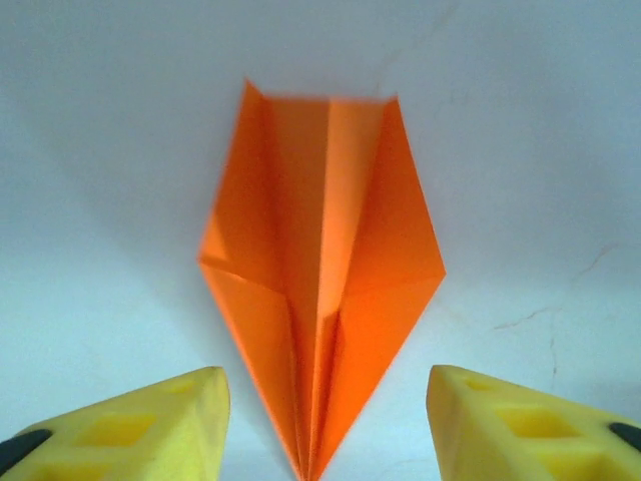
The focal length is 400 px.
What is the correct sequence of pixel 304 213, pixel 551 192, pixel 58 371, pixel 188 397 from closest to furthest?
pixel 188 397 < pixel 304 213 < pixel 58 371 < pixel 551 192

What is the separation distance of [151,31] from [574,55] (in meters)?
0.244

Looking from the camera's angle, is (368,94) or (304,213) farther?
(368,94)

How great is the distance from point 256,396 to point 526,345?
154 millimetres

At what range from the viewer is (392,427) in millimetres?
213

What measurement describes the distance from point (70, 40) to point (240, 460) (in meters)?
0.234

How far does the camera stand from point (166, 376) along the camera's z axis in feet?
0.658

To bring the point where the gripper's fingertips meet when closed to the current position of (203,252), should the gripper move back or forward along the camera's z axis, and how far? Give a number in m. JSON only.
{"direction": "forward", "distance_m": 0.076}

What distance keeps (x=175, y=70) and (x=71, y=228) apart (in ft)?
0.321

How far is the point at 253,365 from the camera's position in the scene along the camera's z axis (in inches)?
7.07

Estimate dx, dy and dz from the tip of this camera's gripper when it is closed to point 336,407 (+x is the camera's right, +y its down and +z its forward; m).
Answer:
(0.006, 0.050, 0.105)

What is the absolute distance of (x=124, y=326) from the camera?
19.9cm

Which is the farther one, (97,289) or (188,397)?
(97,289)

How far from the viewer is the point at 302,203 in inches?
6.74

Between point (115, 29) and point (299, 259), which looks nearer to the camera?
point (299, 259)

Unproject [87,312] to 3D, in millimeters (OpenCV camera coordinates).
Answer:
(-118, 36, 197)

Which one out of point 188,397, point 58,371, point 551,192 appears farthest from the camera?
point 551,192

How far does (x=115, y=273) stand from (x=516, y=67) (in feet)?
0.825

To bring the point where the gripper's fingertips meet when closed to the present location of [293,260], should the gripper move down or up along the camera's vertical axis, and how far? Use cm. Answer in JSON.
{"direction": "up", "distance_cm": 2.6}

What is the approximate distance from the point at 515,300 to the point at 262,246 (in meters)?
0.147

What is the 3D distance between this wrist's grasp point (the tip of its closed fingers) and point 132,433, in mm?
42

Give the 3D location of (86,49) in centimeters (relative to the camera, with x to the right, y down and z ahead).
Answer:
(-12.1, -9.9, 20.2)

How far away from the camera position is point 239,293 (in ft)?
0.583

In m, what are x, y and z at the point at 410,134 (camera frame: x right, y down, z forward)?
(0.050, -0.059, 0.221)

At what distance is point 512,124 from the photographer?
0.749ft

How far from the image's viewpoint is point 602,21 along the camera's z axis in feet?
0.781

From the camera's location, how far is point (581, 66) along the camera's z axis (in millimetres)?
235
